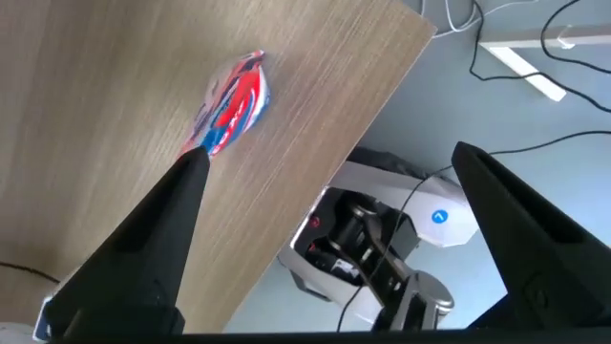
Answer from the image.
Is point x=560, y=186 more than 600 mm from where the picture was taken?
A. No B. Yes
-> B. Yes
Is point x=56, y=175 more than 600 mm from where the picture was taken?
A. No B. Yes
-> A. No
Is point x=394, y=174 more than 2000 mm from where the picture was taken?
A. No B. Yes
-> A. No
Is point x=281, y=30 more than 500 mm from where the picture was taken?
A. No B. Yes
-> A. No
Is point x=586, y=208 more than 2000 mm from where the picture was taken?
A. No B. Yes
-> A. No
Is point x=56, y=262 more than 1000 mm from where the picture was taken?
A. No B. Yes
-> A. No
